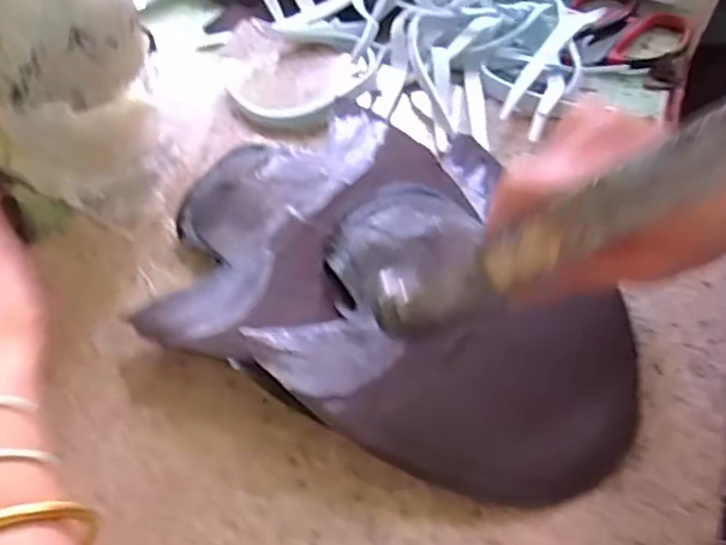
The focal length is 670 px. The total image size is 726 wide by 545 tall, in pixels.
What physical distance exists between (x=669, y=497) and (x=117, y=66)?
347 millimetres

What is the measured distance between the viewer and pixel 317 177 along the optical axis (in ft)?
1.289

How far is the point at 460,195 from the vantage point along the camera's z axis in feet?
1.283

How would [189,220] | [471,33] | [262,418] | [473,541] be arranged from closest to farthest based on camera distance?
[473,541] < [262,418] < [189,220] < [471,33]

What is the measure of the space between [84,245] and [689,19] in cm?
49.8

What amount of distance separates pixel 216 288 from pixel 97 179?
10.6 cm

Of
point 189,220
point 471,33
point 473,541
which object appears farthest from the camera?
point 471,33

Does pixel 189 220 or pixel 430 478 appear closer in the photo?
pixel 430 478

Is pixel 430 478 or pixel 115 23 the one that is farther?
pixel 115 23

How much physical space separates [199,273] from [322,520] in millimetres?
147

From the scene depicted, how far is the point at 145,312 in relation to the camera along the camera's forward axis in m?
0.345

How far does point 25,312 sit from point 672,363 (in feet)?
0.999

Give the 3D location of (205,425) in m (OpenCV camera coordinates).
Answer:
(-0.076, 0.074, 0.328)

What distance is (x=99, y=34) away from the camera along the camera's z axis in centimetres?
34.5

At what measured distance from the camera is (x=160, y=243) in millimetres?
393

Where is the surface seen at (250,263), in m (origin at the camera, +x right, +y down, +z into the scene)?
(-0.061, -0.005, 0.364)

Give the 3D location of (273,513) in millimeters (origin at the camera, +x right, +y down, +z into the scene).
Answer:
(-41, 109, 304)

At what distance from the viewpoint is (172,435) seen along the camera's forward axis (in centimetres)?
32.6

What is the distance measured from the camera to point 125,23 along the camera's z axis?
1.182ft

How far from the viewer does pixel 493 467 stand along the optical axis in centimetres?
30.4

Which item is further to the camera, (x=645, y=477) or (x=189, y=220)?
(x=189, y=220)

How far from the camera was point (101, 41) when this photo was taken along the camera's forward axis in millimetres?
345
